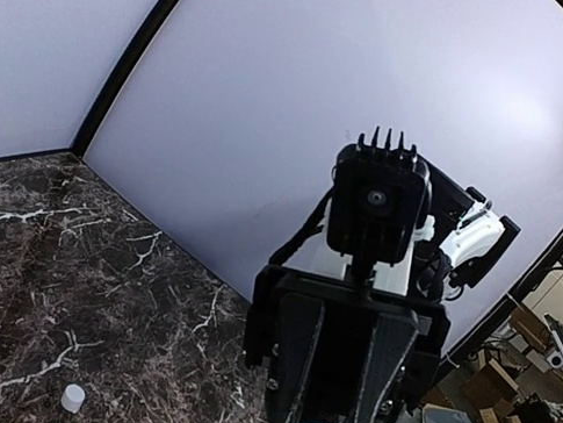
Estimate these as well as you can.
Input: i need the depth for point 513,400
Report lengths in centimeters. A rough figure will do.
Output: 298cm.
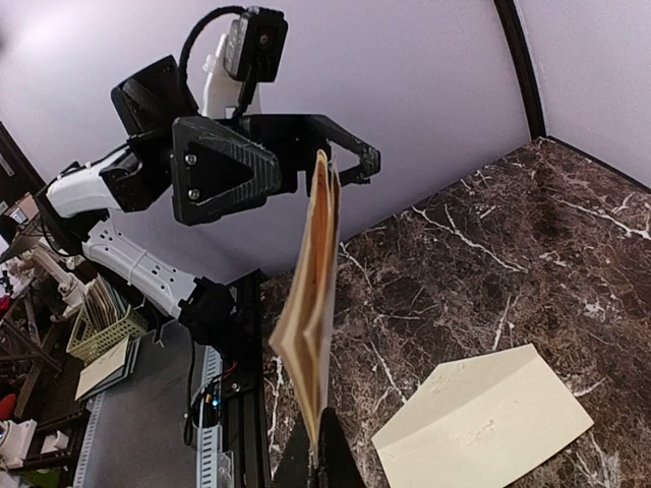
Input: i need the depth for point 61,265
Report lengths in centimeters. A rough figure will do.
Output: 109cm.
